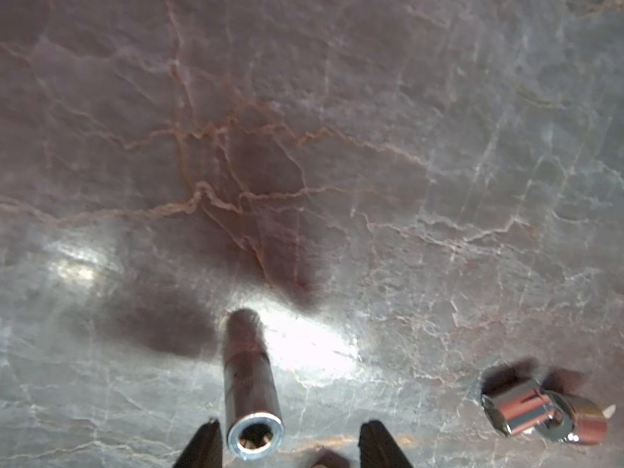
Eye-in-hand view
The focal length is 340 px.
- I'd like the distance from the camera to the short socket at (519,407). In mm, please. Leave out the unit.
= 137
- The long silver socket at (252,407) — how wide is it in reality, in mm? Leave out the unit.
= 16
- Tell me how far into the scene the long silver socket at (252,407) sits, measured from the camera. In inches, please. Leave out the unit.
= 3.8
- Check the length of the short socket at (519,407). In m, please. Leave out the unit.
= 0.024
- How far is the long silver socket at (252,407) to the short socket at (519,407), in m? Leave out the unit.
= 0.113
